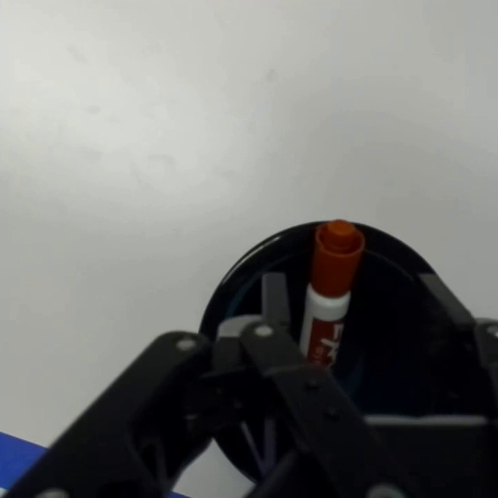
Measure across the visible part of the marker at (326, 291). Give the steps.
Real size ≈ 1.6 cm
Endpoints: (307, 289), (350, 295)
Apparent size = √((350 − 307)² + (295 − 289)²) = 43 px
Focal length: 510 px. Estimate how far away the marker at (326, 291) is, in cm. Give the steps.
Distance = focal length × real size / apparent size = 510 × 1.6 / 43 = 19.0 cm
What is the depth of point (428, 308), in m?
0.159
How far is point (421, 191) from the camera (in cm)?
29.8
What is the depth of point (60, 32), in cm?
28.1
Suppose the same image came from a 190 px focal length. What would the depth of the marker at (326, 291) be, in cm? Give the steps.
Distance = focal length × real size / apparent size = 190 × 1.6 / 43 = 7.1 cm
